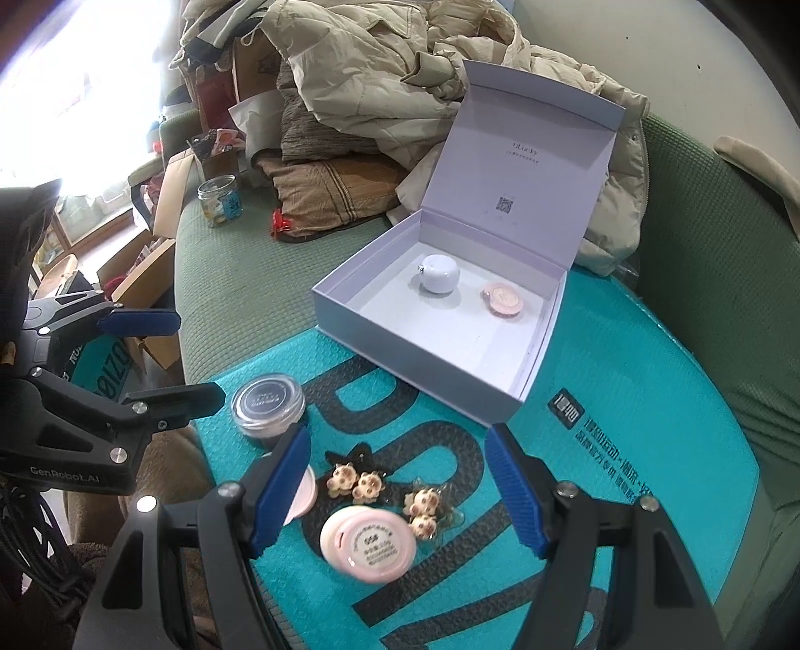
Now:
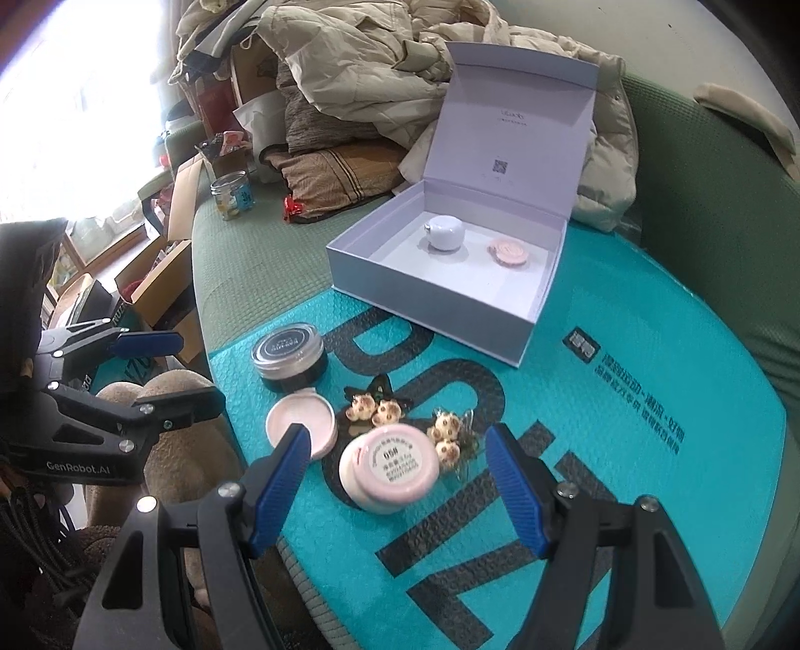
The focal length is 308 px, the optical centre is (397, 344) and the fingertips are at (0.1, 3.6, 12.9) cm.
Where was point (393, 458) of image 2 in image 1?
[373, 544]
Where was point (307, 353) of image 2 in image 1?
[288, 415]
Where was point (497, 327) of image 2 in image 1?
[482, 395]
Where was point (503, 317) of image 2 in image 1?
[487, 389]
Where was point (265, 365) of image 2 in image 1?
[245, 423]
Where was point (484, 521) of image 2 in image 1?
[455, 581]
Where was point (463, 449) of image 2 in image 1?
[440, 519]
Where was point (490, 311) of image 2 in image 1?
[475, 382]
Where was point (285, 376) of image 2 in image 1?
[266, 436]
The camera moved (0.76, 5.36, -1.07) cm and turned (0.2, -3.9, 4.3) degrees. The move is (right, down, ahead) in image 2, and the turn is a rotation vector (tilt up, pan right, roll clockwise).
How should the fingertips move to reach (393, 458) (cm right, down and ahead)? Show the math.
Match in image 1: (373, 544)
Lens distortion: too large to triangulate
Estimated depth: about 15.9 cm
Right of the camera: about -0.2 cm
Down from the camera: about 6.2 cm
Offset = (right, down, depth) - fingertips = (-0.2, 6.2, 15.9) - (0.1, 3.6, 12.9) = (-0.3, 2.6, 3.0) cm
Would closing now pinch that exact spot? no
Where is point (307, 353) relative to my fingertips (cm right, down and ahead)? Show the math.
Match in image 1: (288, 415)
Lens distortion: small
Without the rotation = (288, 415) rotated by (-0.2, 3.9, -4.3) degrees = (316, 422)
Disparity in y = 422 - 353 = 69 px
Pixels from centre = 422 - 344 = 78 px
Depth = (focal length * move down - pixels from centre * move ahead) / disparity = (308 * 5.36 - 78 * (-1.07)) / 69 = (1650.88 - (-83.46)) / 69 = 1734.34 / 69 = 25.1 cm
Right of the camera: about -7.5 cm
Down from the camera: about 0.8 cm
Offset = (right, down, depth) - fingertips = (-7.5, 0.8, 25.1) - (0.1, 3.6, 12.9) = (-7.6, -2.8, 12.2) cm
Would closing now pinch that exact spot? no
